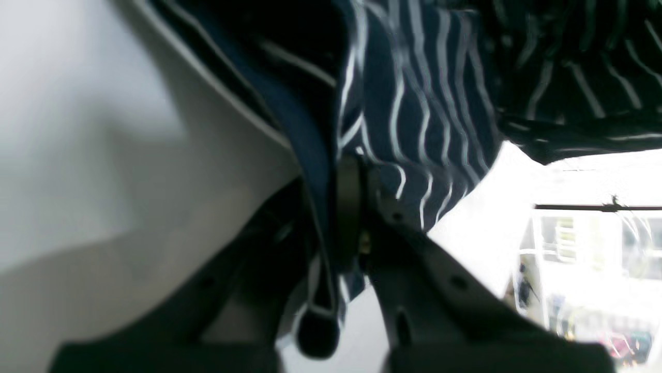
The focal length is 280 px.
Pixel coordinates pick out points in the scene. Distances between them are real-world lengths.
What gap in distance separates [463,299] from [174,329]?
0.057 meters

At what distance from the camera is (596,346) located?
4.3 cm

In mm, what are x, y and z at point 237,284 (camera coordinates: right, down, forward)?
(-22, 21, 62)

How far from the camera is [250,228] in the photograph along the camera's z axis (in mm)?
79

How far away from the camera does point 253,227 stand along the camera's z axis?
0.080 meters

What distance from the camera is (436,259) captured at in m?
0.069

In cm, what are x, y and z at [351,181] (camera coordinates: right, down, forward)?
(0.5, -0.3, 10.0)

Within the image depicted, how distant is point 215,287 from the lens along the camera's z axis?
61mm

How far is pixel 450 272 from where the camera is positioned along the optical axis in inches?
2.58

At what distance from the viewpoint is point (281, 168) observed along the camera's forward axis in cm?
12.0

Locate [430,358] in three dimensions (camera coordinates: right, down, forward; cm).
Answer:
(1.4, 2.4, 4.0)

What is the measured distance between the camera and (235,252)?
2.78 inches

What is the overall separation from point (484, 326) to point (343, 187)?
58 mm

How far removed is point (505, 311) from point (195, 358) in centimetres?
5.7

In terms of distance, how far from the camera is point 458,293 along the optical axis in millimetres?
60
